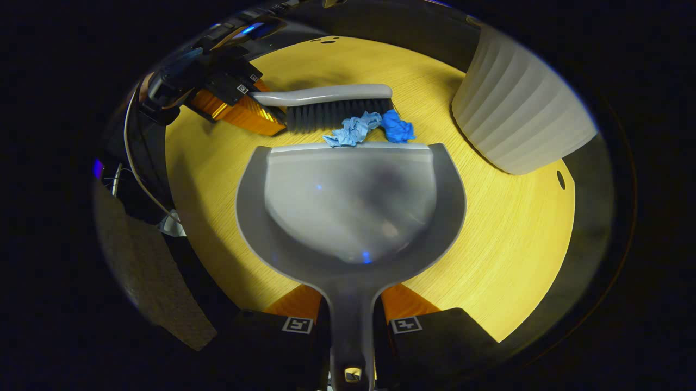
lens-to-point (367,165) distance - 18.1 cm
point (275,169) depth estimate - 18.4 cm
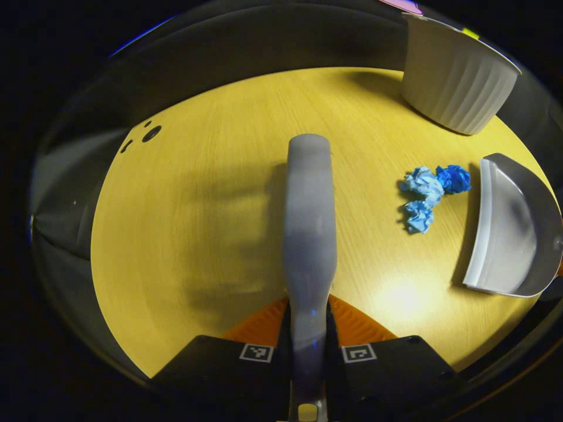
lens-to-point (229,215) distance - 17.6 cm
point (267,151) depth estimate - 19.7 cm
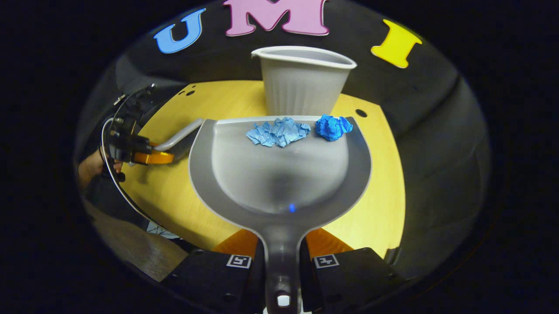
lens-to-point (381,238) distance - 17.9 cm
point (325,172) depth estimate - 17.6 cm
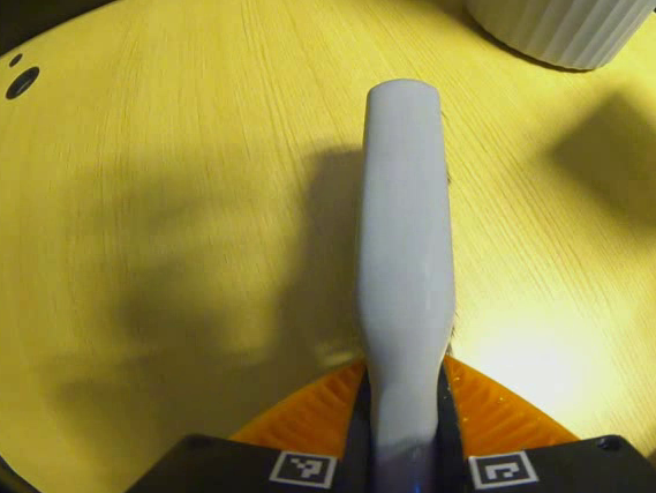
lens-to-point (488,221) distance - 20.0 cm
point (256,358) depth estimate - 18.5 cm
